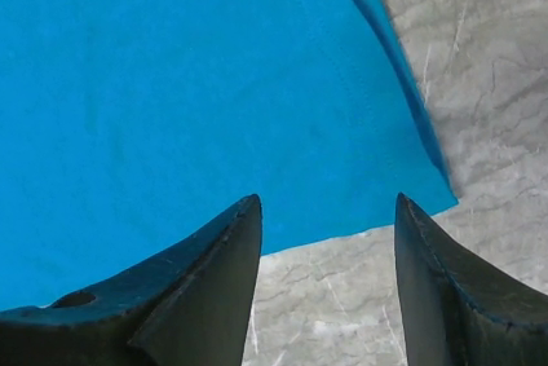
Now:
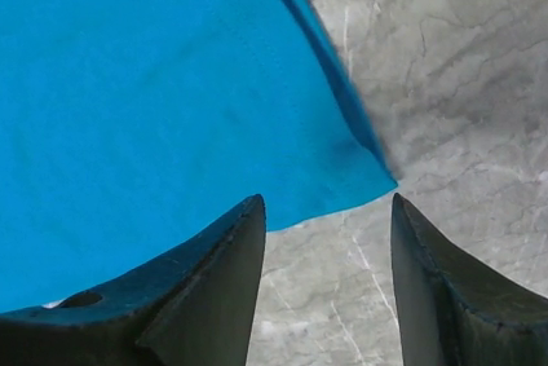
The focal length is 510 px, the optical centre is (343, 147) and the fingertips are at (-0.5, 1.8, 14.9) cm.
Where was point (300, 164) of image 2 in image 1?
[373, 178]
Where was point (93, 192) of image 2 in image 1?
[177, 191]
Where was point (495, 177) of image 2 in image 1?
[545, 202]
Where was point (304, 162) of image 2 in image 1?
[377, 176]
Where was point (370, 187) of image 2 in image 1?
[434, 202]
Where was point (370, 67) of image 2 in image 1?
[444, 98]
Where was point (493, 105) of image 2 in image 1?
out of view
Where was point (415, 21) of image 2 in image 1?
[488, 61]
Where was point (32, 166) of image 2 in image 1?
[125, 163]
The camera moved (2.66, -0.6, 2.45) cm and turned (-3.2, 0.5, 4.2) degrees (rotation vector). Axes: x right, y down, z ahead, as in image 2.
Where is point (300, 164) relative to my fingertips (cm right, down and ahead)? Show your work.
Same point in image 1: (373, 178)
Lens distortion: small
With the camera's turn undone = (373, 178) rotated by (3.2, -0.5, -4.2) degrees = (370, 147)
Disparity in x = 370 - 300 = 70 px
Pixels from centre = 370 - 343 = 27 px
Depth = (focal length * move right - pixels from centre * move ahead) / disparity = (510 * 2.66 - 27 * 2.45) / 70 = (1356.6 - 66.15) / 70 = 1290.45 / 70 = 18.4 cm
Right of the camera = (x - centre x) * depth / focal length = (300 - 343) * 18.4 / 510 = -1.6 cm
Down from the camera = (y - centre y) * depth / focal length = (164 - 147) * 18.4 / 510 = 0.6 cm
From the fingertips = (right, down, depth) - fingertips = (-1.6, 0.6, 18.4) - (-0.5, 1.8, 14.9) = (-1.1, -1.2, 3.5) cm
Between the fingers? no
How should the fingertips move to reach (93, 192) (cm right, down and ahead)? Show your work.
Same point in image 1: (177, 191)
Lens distortion: small
With the camera's turn undone = (177, 191) rotated by (3.2, -0.5, -4.2) degrees = (175, 175)
Disparity in x = 175 - 93 = 82 px
Pixels from centre = 175 - 343 = -168 px
Depth = (focal length * move right - pixels from centre * move ahead) / disparity = (510 * 2.66 - (-168) * 2.45) / 82 = (1356.6 - (-411.6)) / 82 = 1768.2 / 82 = 21.6 cm
Right of the camera = (x - centre x) * depth / focal length = (93 - 343) * 21.6 / 510 = -10.6 cm
Down from the camera = (y - centre y) * depth / focal length = (192 - 147) * 21.6 / 510 = 1.9 cm
From the fingertips = (right, down, depth) - fingertips = (-10.6, 1.9, 21.6) - (-0.5, 1.8, 14.9) = (-10.1, 0.1, 6.7) cm
Between the fingers? no
